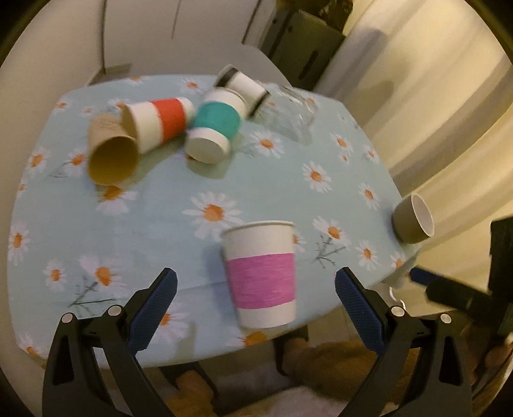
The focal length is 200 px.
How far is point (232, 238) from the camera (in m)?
0.167
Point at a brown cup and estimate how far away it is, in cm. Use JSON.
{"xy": [412, 219], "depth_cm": 28.6}
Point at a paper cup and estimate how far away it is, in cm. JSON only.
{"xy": [259, 249], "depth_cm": 15.8}
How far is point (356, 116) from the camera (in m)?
0.875
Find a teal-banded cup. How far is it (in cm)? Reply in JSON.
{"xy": [221, 113], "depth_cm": 22.4}
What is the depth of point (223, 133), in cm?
22.5
